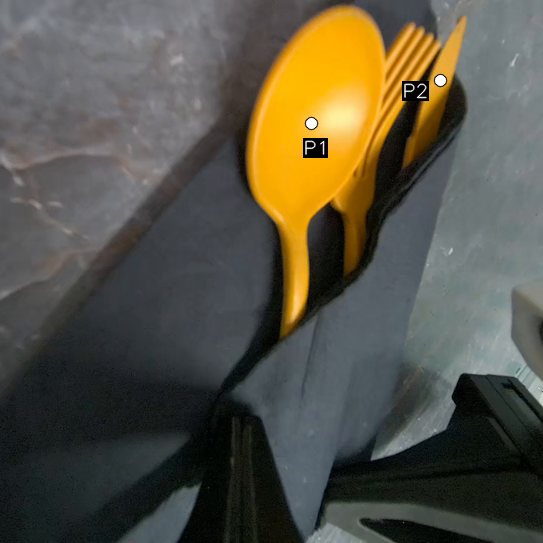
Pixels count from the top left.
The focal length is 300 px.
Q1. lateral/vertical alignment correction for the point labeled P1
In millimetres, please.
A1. Right by 18 mm and up by 83 mm.

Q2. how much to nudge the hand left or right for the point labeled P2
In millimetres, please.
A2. Right by 68 mm.

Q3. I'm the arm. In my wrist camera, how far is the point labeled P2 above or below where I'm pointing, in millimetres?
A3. Up by 93 mm.

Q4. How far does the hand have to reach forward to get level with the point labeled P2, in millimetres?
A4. 52 mm.

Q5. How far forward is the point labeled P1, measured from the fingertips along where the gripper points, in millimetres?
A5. 17 mm.

